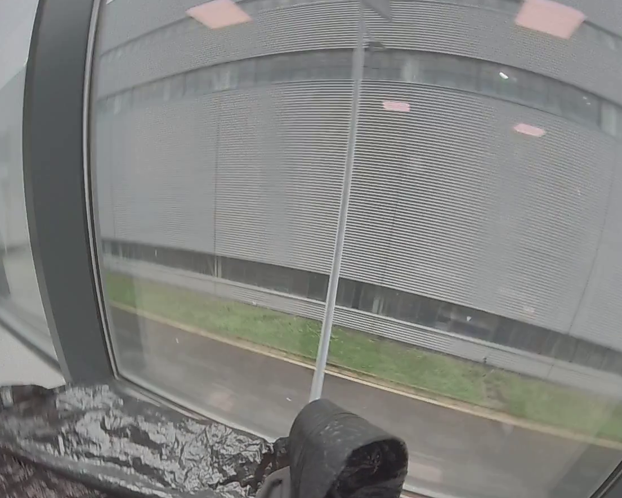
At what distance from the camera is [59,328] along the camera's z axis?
0.617 meters

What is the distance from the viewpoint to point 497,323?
0.444m

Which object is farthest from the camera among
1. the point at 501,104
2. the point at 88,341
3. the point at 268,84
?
the point at 88,341

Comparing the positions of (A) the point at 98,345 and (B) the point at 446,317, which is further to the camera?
(A) the point at 98,345

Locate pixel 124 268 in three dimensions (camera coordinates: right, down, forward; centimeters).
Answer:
(-49.5, 3.4, 69.8)

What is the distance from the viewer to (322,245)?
1.733 feet

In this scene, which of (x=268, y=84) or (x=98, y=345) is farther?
(x=98, y=345)

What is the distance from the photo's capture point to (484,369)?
45.7 cm

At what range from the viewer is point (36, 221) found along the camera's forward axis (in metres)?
0.554

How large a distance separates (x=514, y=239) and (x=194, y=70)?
66.6cm

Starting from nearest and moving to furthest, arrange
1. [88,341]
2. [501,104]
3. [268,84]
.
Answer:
[501,104] < [268,84] < [88,341]

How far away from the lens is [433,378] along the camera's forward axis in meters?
0.490

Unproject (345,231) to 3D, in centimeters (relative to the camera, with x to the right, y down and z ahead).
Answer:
(5.9, -3.0, 51.4)

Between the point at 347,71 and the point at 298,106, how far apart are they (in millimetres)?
100

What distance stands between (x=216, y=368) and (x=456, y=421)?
1.835 ft

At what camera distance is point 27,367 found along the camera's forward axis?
0.790 meters

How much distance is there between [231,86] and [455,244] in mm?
492

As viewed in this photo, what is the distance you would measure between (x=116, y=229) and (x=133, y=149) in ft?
0.696

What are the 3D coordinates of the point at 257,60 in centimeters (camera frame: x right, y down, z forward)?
(-9.2, -35.5, 51.2)

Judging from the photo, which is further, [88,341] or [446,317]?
[88,341]

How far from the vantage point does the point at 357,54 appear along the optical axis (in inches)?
18.24

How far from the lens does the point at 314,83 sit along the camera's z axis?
49.1 centimetres

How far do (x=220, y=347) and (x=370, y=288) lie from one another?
376 mm
